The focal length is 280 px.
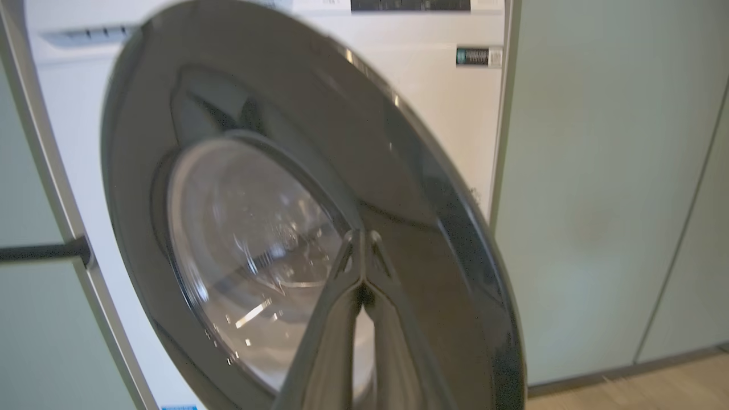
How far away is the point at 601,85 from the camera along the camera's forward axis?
0.387 m

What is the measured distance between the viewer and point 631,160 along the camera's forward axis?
17.19 inches

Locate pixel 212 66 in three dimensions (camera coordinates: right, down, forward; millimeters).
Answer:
(-72, -64, 131)

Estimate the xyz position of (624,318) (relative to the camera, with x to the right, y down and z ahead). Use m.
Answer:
(0.542, 0.249, 0.557)

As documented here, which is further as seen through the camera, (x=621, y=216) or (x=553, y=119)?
(x=621, y=216)

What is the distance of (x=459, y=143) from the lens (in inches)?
15.31

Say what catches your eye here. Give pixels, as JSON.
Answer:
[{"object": "door", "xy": [443, 239]}]

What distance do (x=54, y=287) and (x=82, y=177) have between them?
0.196 m

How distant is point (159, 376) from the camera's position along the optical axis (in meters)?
0.479

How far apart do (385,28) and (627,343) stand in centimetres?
80.7

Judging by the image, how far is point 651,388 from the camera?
0.637 metres

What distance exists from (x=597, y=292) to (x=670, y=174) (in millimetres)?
247

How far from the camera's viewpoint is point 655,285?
53.8 cm

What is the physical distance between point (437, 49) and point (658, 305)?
2.322 ft

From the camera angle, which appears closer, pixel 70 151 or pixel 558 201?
pixel 70 151

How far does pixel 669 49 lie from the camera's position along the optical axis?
381mm

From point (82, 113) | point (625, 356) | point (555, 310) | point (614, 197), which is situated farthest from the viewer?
point (625, 356)

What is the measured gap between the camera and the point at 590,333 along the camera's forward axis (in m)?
0.555
